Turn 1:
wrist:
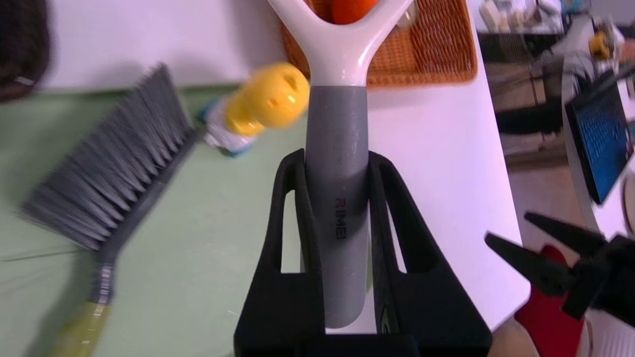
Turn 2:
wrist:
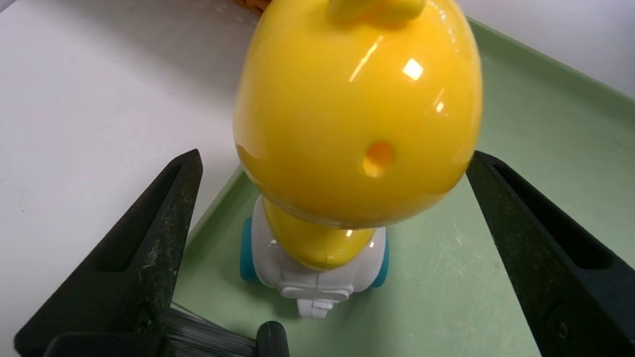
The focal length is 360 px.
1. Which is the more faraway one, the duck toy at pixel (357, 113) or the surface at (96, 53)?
The surface at (96, 53).
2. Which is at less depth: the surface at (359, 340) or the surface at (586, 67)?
The surface at (359, 340).
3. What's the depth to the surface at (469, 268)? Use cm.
16.2 cm.
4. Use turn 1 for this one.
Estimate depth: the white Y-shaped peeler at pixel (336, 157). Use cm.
11.5 cm.
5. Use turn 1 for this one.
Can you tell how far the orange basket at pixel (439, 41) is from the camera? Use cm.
54.7 cm.
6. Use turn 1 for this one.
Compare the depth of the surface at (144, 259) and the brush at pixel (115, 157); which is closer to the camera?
The brush at pixel (115, 157).
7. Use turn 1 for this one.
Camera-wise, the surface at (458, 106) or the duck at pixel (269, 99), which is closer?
The duck at pixel (269, 99).
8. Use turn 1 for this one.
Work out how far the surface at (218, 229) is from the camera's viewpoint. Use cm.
34.8 cm.
